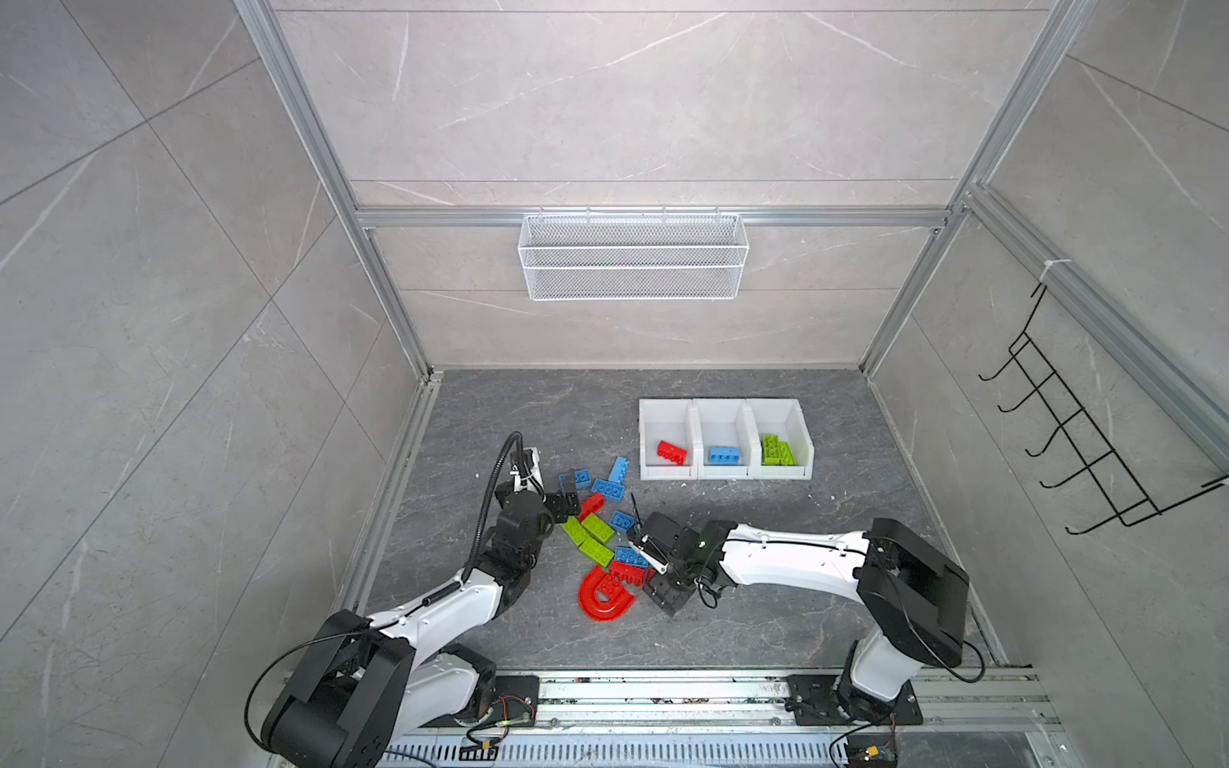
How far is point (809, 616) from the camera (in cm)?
84.2
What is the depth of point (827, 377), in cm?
122.4
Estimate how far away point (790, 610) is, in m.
0.85
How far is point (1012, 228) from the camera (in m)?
0.78
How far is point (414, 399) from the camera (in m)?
1.24
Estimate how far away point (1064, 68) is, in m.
0.73
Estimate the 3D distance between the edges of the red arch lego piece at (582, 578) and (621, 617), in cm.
9.6
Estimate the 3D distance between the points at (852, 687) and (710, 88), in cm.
94.0
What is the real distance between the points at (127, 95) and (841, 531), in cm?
124.2
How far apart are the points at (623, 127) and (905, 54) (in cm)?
46.7
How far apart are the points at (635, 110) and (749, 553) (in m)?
0.74
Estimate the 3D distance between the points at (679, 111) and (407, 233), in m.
0.59
